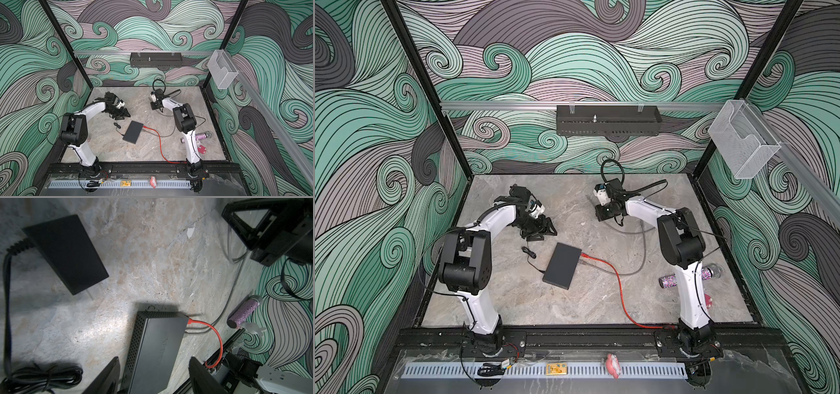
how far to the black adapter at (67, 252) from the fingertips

4.2 inches

